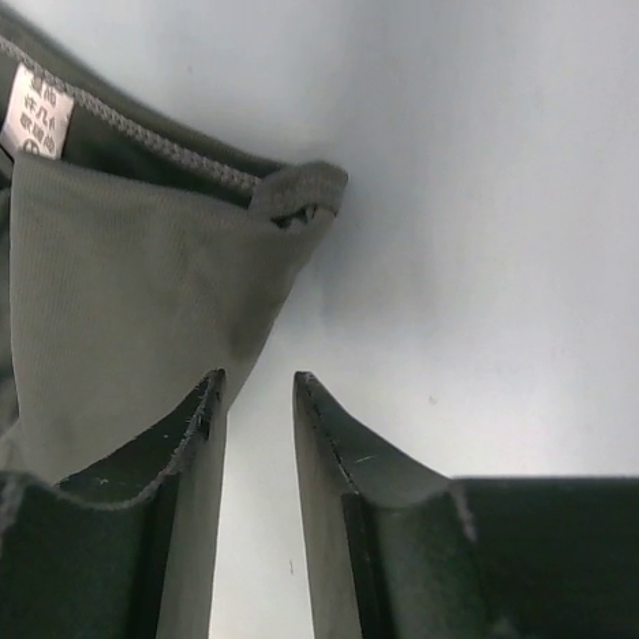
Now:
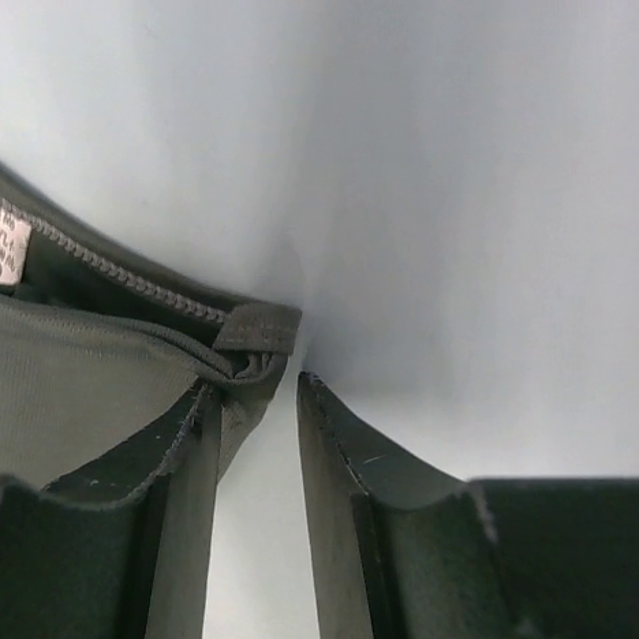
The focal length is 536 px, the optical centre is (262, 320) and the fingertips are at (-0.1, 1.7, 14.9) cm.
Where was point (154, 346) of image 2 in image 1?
[192, 212]
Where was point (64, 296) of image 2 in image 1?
[104, 169]
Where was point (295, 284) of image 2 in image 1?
[338, 146]
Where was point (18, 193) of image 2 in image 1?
[61, 64]
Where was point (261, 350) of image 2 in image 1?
[305, 204]
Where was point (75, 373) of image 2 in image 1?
[115, 248]
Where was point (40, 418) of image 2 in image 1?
[76, 299]
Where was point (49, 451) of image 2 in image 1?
[84, 336]
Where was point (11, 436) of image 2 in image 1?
[47, 319]
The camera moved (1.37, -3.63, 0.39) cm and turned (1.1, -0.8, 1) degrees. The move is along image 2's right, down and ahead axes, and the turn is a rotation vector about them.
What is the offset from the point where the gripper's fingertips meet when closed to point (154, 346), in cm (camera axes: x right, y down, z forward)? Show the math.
Same point in image 1: (192, 212)
Lens distortion: small
Corrected for the turn = (192, 212) rotated by (-1.1, 0.8, -1) degrees = (198, 224)
Shift in y = 224 − 346 = -122 px
Pixels from centre = 224 − 320 = -96 px
Depth = (focal length × move down − pixels from centre × move ahead) / shift = (536 × (-3.63) − (-96) × 0.39) / (-122) = (-1945.68 − (-37.44)) / (-122) = -1908.24 / (-122) = 15.6 cm
Right of the camera = (x − centre x) × depth / focal length = (154 − 262) × 15.6 / 536 = -3.1 cm
Down from the camera = (y − centre y) × depth / focal length = (346 − 320) × 15.6 / 536 = 0.8 cm
From the fingertips = (right, down, depth) − fingertips = (-3.1, 0.8, 15.6) − (-0.1, 1.7, 14.9) = (-3.0, -0.9, 0.7) cm
Between the fingers? maybe
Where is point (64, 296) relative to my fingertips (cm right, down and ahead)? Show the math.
Same point in image 1: (104, 169)
Lens distortion: small
Corrected for the turn = (104, 169) rotated by (-1.1, 0.8, -1) degrees = (110, 183)
Shift in y = 183 − 296 = -113 px
Pixels from centre = 183 − 320 = -137 px
Depth = (focal length × move down − pixels from centre × move ahead) / shift = (536 × (-3.63) − (-137) × 0.39) / (-113) = (-1945.68 − (-53.43)) / (-113) = -1892.25 / (-113) = 16.7 cm
Right of the camera = (x − centre x) × depth / focal length = (64 − 262) × 16.7 / 536 = -6.2 cm
Down from the camera = (y − centre y) × depth / focal length = (296 − 320) × 16.7 / 536 = -0.7 cm
From the fingertips = (right, down, depth) − fingertips = (-6.2, -0.7, 16.7) − (-0.1, 1.7, 14.9) = (-6.1, -2.4, 1.8) cm
Between the fingers? no
